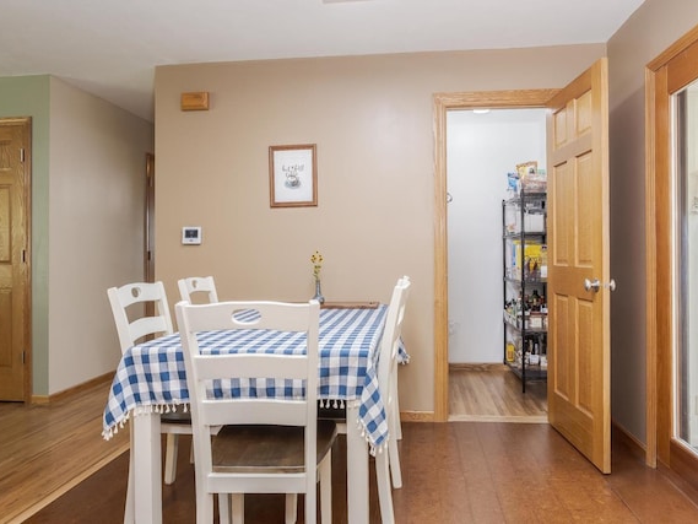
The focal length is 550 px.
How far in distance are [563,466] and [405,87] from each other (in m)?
2.38

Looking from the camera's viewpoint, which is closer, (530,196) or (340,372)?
(340,372)

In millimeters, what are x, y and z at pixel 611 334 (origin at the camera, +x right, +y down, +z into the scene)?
(1544, 426, 3249)

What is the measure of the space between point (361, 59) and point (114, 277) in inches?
111

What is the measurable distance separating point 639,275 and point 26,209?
13.1 ft

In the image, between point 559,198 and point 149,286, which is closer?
point 149,286

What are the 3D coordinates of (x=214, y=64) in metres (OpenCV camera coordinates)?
(-0.91, -1.33, 3.64)

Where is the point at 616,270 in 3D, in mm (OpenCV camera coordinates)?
(1535, 49, 3171)

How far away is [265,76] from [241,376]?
2.60m

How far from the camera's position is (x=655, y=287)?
2.67 meters

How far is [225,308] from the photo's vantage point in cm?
148

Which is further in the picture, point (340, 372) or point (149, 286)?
point (149, 286)

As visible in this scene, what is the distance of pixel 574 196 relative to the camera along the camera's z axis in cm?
288

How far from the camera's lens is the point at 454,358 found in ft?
16.4

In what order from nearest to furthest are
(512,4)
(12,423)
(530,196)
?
(512,4) → (12,423) → (530,196)

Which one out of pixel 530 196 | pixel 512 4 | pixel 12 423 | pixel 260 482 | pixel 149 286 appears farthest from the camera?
pixel 530 196

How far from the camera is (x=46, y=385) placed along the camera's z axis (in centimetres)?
386

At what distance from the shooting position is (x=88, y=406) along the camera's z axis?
3.77 meters

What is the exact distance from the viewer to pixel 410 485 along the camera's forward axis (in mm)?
2451

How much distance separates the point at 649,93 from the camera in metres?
2.70

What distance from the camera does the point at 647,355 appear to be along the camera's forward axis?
271 centimetres

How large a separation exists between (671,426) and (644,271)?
29.2 inches

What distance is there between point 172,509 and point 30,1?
102 inches
